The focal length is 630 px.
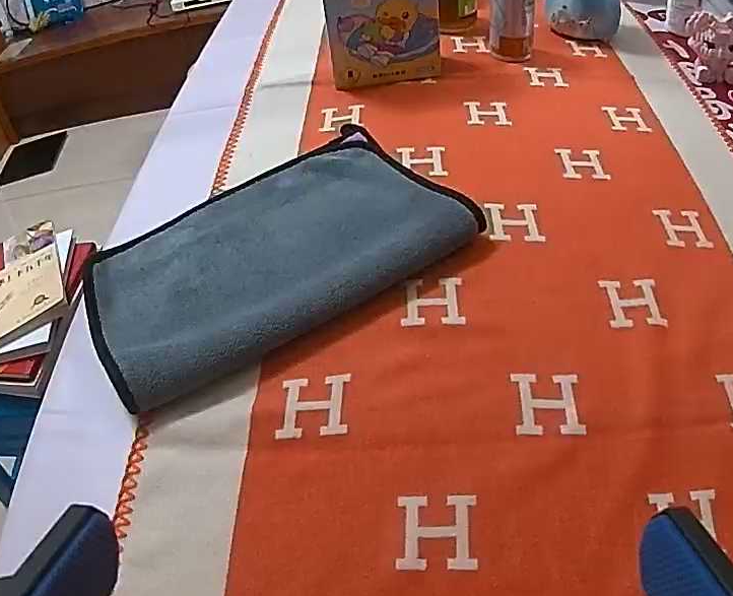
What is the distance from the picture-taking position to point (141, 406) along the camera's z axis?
0.40m

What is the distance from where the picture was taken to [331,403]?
0.40 metres

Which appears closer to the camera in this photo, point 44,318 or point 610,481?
point 610,481

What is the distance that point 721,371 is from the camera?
1.264 feet

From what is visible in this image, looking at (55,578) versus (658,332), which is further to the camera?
(658,332)

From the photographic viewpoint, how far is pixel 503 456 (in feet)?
1.20

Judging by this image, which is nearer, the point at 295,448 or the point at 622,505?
the point at 622,505

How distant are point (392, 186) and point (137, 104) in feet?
6.69

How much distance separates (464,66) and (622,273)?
0.36m

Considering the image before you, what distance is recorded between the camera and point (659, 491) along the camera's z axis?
0.33 metres

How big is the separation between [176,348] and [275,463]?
10.8 cm

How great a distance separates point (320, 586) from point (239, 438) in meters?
0.11

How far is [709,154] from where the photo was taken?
55.7 centimetres

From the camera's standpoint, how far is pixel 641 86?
2.144 feet

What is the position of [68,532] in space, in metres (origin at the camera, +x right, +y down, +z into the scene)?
(-0.051, 0.039, 0.092)

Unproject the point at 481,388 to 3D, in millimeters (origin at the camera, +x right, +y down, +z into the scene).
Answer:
(75, 58, 399)

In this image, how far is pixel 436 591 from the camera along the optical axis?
31.1 cm

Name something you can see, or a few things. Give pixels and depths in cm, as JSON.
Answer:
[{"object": "blue carton", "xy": [379, 14], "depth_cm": 62.1}, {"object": "grey towel", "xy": [275, 268], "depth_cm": 47.6}]
